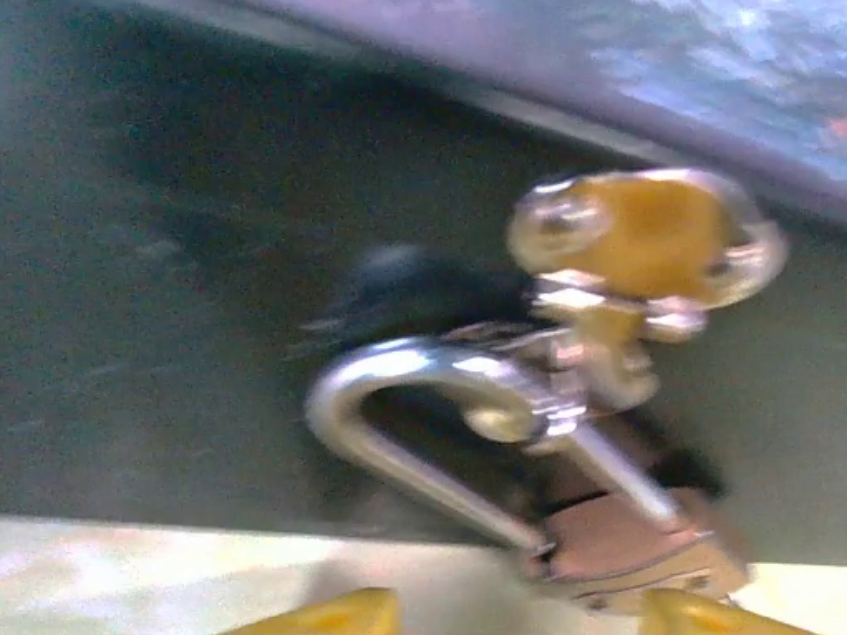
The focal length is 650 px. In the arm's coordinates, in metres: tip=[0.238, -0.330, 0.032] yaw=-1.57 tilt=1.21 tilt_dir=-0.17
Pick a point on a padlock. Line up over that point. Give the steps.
Padlock: at (627, 544)
Spot straight below the gripper: (472, 618)
Gap right in the image ≈ 0.014 m
Gap up in the image ≈ 0.005 m
Image right, in the arm's axes = (cos(yaw), sin(yaw)) = (cos(-1.57), sin(-1.57)) = (0.001, -1.000)
Image up, in the arm's axes = (-sin(yaw), cos(yaw)) = (1.000, 0.001)
Move = gap right · image right + gap up · image up = 0.014 · (0.001, -1.000) + 0.005 · (1.000, 0.001) = (0.005, -0.014) m
Goal = tip + move = (0.238, -0.330) + (0.005, -0.014) = (0.243, -0.344) m
Length of the move = √(0.005² + (-0.014)²) = 0.015 m
Lined up already (within 0.02 m)? 0.015 < 0.02, so yes
